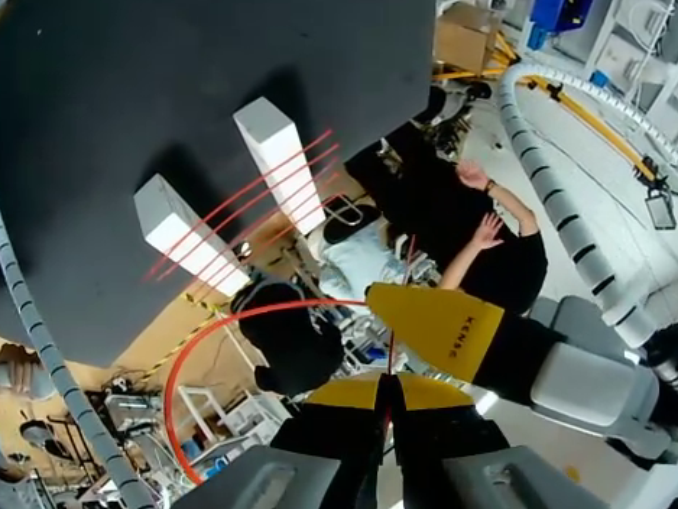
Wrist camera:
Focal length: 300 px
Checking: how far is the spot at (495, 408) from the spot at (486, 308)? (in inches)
170.9 inches
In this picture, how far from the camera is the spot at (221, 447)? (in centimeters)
246.9 centimeters
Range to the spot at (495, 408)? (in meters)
3.336 meters
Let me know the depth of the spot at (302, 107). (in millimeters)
532 millimeters
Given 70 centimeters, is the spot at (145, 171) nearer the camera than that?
yes
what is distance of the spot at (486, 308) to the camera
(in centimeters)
8.6 centimeters
